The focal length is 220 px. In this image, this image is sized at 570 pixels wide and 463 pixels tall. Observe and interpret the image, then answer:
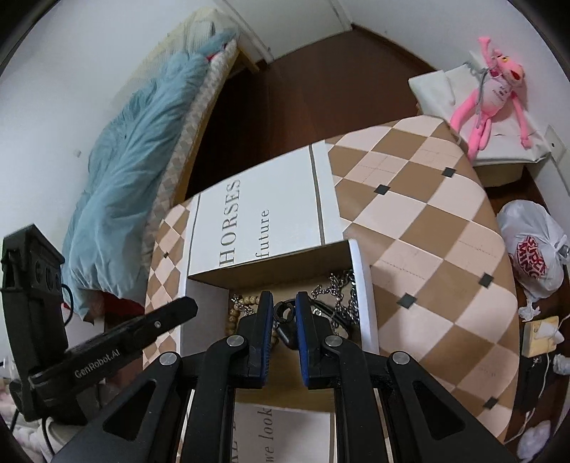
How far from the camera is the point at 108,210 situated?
1.266 feet

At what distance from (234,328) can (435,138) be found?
0.34 metres

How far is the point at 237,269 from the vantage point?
0.642 ft

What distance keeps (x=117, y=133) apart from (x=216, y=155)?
3.491ft

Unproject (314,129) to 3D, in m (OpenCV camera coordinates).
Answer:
(0.151, -0.547, 0.956)

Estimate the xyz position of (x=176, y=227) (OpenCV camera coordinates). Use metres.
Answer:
(-0.211, -0.029, 0.397)

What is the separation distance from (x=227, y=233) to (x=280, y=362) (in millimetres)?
192

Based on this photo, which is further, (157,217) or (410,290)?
(157,217)

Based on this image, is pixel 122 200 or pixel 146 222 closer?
pixel 122 200

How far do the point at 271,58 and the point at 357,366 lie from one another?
2413 mm

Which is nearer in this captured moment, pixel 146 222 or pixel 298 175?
pixel 298 175

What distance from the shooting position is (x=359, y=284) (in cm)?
13.0

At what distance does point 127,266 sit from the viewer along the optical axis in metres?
0.39

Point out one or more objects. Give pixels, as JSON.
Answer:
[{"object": "bead bracelet", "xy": [235, 313]}, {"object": "chain", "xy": [342, 288]}, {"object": "dark ring", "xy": [284, 310]}]

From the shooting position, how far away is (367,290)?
0.438 ft

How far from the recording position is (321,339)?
0.08 meters

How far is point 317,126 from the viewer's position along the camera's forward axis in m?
0.95

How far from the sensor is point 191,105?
28.20 inches
